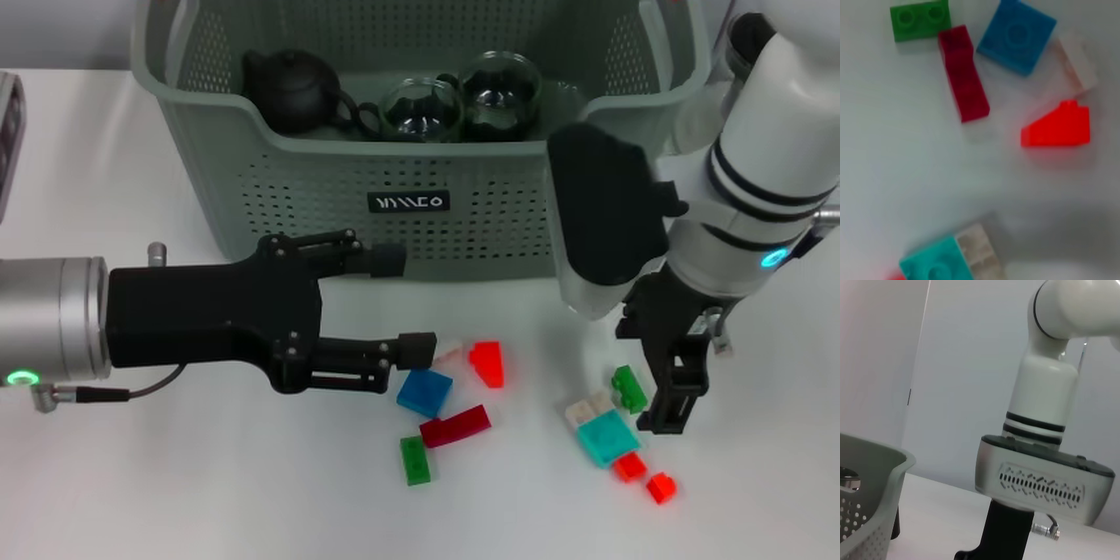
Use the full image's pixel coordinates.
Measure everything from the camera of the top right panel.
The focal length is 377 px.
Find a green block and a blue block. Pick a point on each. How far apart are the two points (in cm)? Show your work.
Green block: at (920, 21), depth ≈ 20.6 cm
Blue block: at (1016, 37), depth ≈ 20.5 cm
Offset in the image plane ≈ 5.3 cm
Depth offset = 20.6 − 20.5 = 0.1 cm
Straight-line distance = √(offset in the image plane² + depth offset²) = √(5.3² + 0.1²) = 5.3 cm
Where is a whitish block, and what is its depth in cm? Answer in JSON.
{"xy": [1077, 62], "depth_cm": 20.4}
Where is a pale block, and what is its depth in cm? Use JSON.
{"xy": [981, 253], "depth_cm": 20.0}
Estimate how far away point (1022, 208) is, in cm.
21.0
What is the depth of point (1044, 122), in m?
0.202
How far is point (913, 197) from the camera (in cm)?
20.8
